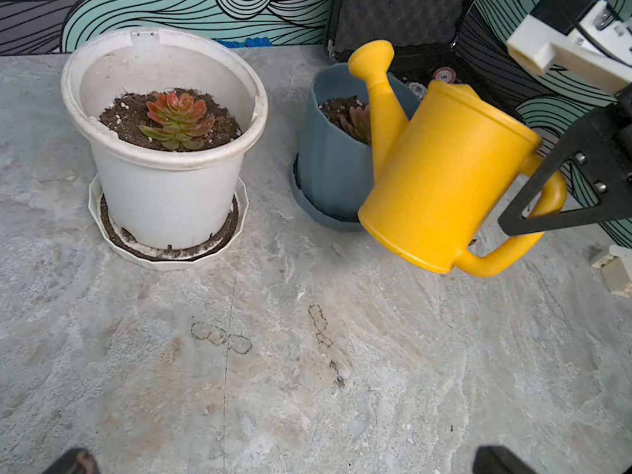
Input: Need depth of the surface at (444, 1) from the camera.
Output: 73.4 cm
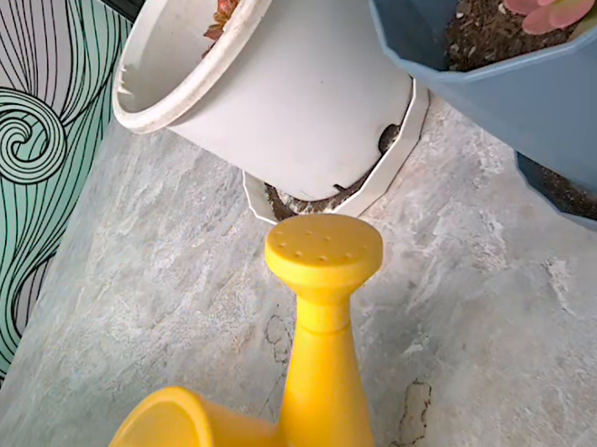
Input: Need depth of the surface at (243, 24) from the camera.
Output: 26.0 cm
